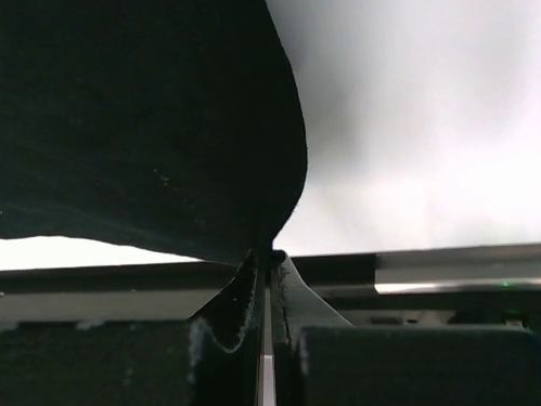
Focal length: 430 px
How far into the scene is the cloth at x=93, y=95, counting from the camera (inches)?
About 6.1 in.

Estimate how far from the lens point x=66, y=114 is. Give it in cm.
Estimated at 16.2 cm.

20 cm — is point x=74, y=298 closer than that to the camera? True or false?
false

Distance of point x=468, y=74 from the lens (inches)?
Maybe 4.7 in.

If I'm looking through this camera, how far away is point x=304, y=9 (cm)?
That's 11.4 cm.

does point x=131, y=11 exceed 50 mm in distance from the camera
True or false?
true

